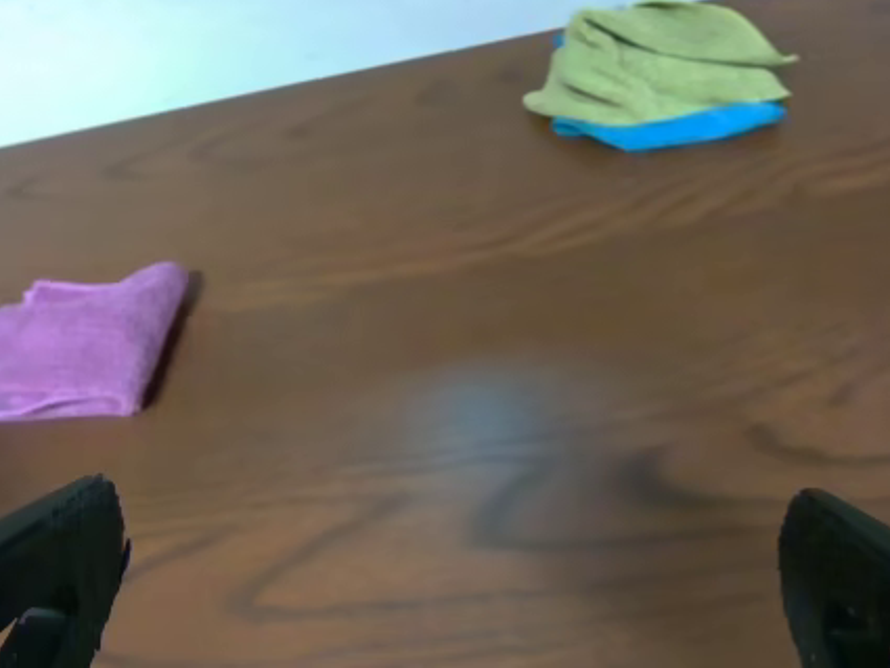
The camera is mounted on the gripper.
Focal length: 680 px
Input: Quick question, how long is the lime-green cloth seen at <664, 59>? Answer in millimeters. Format: JSON
Output: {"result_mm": 193}
Input: How far would I have to move to get from the lime-green cloth seen at <664, 59> to the lilac cloth seen at <55, 357> in a straight line? Answer in millimeters. Format: JSON
Output: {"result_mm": 552}
Input: Along the viewing direction, how far away is the lime-green cloth seen at <664, 59>? Answer in millimeters. Format: JSON
Output: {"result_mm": 607}
Input: Work out how far the lilac cloth seen at <55, 357> is from the camera's viewpoint. Answer in millimeters. Format: JSON
Output: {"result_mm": 478}
